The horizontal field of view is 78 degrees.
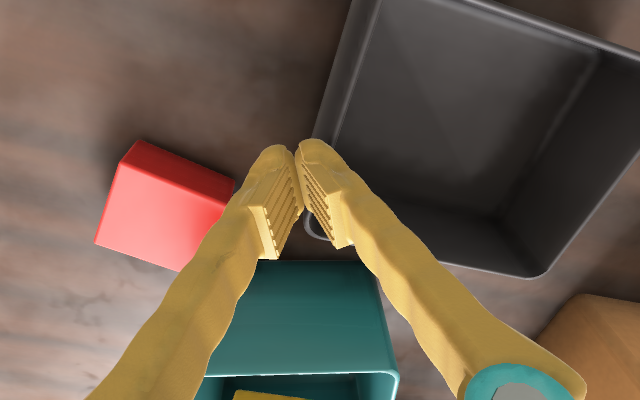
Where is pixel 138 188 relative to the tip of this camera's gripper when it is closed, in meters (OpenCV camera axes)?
(-0.087, 0.006, 0.035)

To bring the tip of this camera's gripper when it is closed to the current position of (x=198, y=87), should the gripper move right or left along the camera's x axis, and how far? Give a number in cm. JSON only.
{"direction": "left", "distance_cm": 5.6}

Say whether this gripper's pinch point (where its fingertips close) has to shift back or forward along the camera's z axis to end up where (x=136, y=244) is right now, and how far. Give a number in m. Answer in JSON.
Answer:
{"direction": "forward", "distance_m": 0.054}

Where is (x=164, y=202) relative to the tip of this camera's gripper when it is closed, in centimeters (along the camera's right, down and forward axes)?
(-7.5, 1.3, 4.0)

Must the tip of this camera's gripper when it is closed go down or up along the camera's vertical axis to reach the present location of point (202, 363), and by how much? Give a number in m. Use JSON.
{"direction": "down", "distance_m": 0.055}

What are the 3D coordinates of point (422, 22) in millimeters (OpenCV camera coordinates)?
(51, -89, 199)

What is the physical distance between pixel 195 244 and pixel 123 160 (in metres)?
0.061

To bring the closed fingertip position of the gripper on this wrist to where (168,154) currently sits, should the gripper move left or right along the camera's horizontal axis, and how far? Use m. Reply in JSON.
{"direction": "left", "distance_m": 0.078}

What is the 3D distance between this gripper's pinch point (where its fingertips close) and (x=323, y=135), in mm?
25

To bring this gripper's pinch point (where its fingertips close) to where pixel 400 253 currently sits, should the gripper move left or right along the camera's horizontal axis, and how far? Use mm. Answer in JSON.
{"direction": "right", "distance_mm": 30}

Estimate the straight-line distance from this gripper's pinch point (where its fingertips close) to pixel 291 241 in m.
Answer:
0.105

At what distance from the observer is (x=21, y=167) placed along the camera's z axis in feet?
0.765

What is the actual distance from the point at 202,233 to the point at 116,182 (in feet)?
0.172

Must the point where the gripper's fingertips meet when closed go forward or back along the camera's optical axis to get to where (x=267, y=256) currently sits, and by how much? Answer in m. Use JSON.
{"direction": "back", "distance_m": 0.028}

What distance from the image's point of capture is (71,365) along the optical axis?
33.1 cm

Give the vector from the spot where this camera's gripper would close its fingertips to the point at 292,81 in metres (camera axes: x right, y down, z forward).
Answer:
(-0.006, -0.052, 0.039)

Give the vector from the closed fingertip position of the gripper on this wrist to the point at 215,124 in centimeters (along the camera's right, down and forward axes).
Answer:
(-5.0, -3.1, 4.9)

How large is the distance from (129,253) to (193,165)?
64 millimetres

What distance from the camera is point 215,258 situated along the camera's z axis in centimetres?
11.9

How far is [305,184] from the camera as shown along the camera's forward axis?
16.5cm
